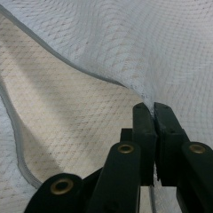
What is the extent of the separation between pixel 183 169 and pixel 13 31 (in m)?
0.21

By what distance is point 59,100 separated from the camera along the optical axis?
0.19m

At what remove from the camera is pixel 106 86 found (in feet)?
0.64

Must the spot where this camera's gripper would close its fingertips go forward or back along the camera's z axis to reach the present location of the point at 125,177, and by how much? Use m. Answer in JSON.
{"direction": "back", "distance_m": 0.053}

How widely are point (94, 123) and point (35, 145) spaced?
0.06 m

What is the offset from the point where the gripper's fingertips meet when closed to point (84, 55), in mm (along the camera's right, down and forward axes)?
(-43, -52, 65)

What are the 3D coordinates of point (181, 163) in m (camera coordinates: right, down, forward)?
(0.028, 0.022, 0.069)

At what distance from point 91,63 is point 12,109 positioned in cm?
8.4

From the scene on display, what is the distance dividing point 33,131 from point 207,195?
0.17 meters

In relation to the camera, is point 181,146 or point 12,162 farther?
point 12,162

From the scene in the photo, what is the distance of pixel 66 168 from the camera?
17.5cm

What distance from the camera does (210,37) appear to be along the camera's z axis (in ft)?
0.69

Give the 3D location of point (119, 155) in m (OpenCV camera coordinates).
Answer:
(0.005, 0.017, 0.068)

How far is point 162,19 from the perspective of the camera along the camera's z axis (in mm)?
213

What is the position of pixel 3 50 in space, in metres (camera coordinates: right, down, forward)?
(-0.101, -0.056, 0.206)

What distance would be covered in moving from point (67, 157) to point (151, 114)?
0.10 meters

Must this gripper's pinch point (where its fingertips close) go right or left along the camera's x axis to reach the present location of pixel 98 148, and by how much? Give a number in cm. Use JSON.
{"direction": "left", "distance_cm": 3.1}

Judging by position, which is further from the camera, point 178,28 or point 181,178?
point 178,28

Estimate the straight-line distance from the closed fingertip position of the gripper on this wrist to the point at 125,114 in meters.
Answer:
0.08

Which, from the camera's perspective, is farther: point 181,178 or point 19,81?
point 19,81

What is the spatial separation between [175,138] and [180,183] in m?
0.02

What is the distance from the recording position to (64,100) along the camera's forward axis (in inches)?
7.59

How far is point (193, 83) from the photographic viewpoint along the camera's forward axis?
0.640ft

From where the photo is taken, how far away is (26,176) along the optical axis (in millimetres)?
162

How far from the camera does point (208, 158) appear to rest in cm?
6.2
